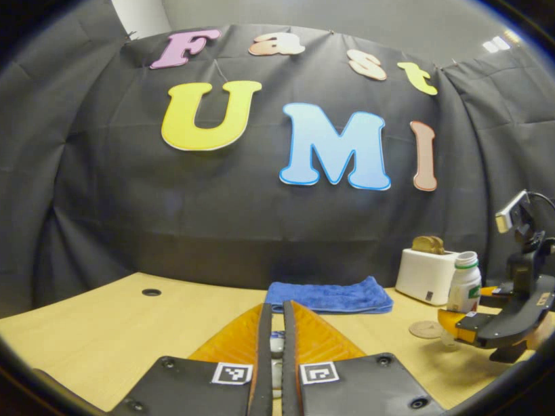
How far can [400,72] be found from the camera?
738mm

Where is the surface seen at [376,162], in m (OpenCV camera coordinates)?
(0.333, -0.172, 0.660)

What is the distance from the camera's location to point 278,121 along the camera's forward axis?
0.66m

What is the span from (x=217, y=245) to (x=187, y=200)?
0.582 ft

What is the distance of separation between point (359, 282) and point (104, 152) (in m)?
1.05

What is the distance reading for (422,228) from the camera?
2.176 ft

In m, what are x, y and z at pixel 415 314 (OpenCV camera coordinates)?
(0.370, 0.318, 0.422)

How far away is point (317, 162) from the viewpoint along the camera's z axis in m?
0.65

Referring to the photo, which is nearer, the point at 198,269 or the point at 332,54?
the point at 198,269

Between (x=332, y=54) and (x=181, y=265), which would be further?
(x=332, y=54)

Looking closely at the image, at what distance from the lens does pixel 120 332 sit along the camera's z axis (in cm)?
27.1

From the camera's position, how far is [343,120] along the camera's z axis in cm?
67.0

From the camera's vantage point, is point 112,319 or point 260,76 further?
point 260,76

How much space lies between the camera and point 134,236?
1.966ft

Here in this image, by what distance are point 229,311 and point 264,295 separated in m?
0.15

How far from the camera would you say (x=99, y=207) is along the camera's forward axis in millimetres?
574

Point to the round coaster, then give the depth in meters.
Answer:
(425, 330), 0.323 meters

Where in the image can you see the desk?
(109, 330)

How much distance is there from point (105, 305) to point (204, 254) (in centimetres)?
35.4
